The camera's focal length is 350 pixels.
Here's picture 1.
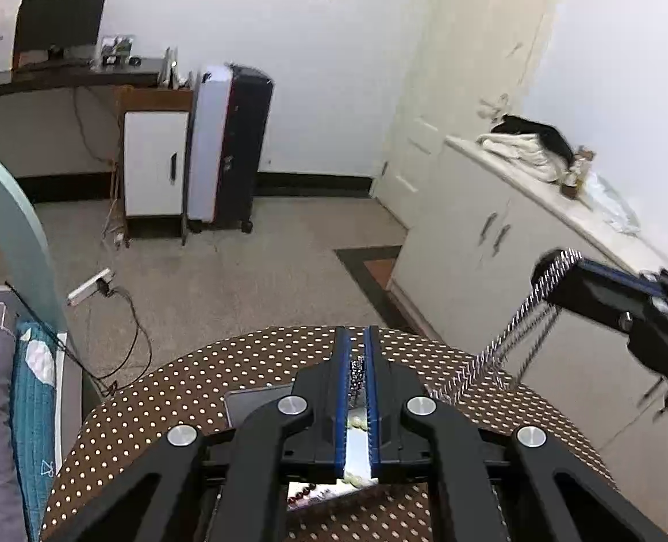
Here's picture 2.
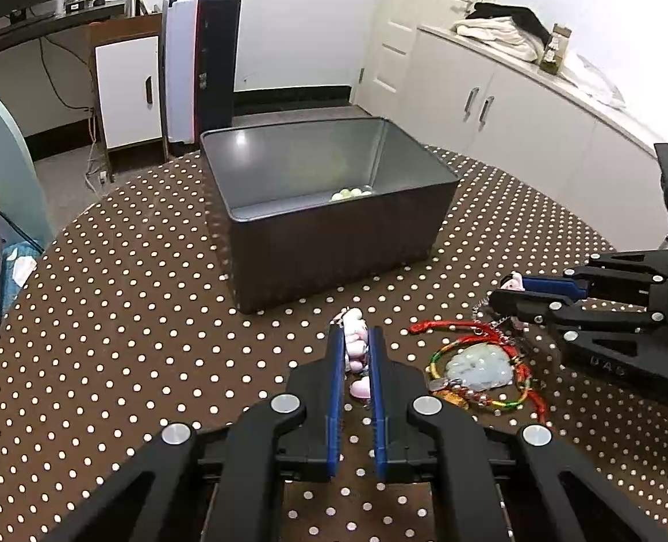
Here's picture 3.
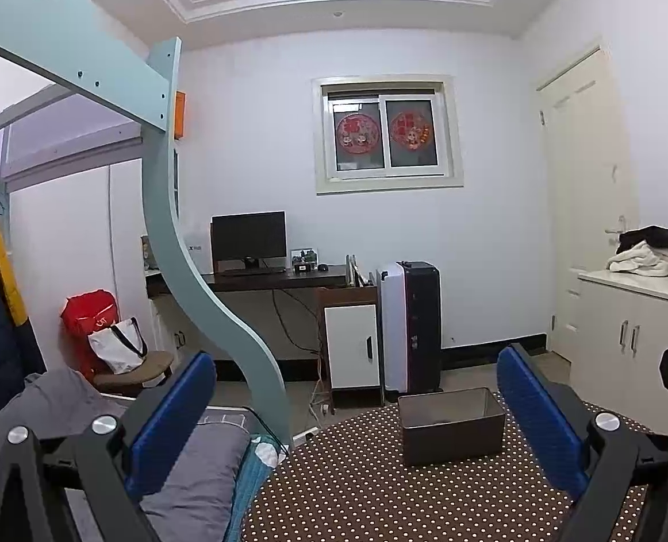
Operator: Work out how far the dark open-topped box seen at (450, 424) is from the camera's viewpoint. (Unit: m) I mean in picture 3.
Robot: 0.41
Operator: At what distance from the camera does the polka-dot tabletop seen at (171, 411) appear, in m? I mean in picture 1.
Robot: 0.27
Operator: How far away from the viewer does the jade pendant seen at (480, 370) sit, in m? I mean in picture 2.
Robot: 0.18
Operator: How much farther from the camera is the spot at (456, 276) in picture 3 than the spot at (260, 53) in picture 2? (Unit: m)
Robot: 0.55
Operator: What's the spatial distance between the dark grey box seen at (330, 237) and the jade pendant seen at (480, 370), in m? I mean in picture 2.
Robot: 0.11
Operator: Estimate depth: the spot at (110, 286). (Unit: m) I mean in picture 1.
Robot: 1.25
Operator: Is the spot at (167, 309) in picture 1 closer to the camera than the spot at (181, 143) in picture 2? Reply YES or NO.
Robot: YES.
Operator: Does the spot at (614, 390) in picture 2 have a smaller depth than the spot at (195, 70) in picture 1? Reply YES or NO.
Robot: YES.
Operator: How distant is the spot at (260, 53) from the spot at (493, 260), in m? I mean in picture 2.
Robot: 2.15
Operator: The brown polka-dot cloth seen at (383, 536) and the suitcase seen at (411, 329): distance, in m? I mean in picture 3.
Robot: 1.65
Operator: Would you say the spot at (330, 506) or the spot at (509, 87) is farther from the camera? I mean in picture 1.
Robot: spot at (509, 87)
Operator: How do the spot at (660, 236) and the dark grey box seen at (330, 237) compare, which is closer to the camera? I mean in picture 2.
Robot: dark grey box seen at (330, 237)
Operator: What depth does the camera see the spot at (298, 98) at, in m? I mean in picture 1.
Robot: 1.97
